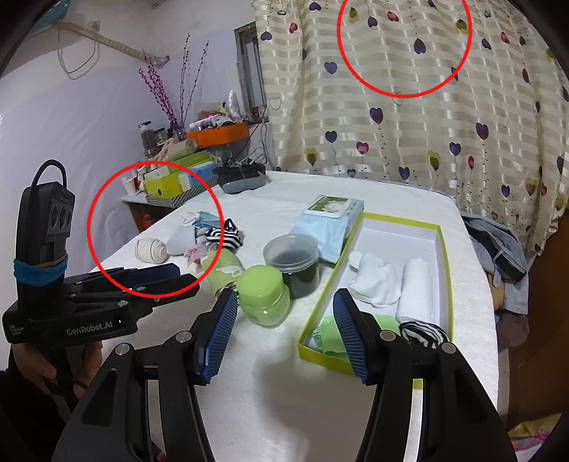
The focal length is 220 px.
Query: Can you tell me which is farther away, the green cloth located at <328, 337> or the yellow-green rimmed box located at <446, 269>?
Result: The yellow-green rimmed box lies farther out.
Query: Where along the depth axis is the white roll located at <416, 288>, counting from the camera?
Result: Roughly 22.4 cm from the viewpoint.
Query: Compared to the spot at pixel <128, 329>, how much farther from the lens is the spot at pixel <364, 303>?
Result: The spot at pixel <364, 303> is farther by 15.5 cm.
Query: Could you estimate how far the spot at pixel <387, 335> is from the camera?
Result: About 7.4 cm from the camera.
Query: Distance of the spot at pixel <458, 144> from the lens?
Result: It's roughly 50.4 cm from the lens.
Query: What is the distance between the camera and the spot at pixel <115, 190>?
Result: Looks like 97.7 cm.
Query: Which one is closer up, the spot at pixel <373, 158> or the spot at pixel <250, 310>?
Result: The spot at pixel <250, 310>, I think.
